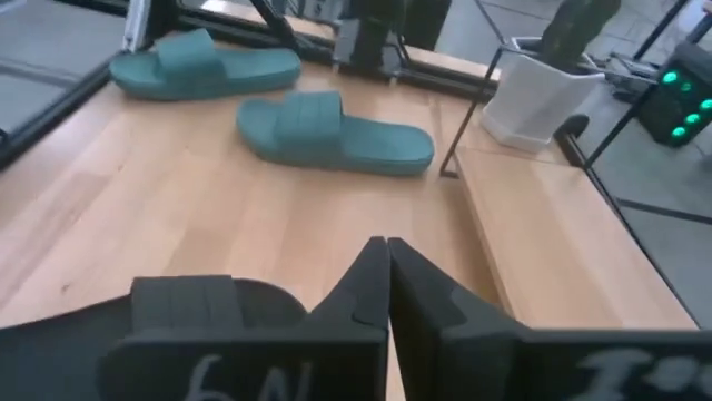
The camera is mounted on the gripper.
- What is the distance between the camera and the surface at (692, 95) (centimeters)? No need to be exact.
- That's 257 cm.
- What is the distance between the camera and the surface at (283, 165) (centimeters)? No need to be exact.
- That's 45 cm.
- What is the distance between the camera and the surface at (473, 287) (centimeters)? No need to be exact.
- That's 38 cm.
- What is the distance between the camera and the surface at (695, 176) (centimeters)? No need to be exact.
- That's 250 cm.
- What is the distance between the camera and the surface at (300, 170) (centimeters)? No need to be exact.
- That's 45 cm.
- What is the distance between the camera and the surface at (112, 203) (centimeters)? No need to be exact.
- That's 36 cm.
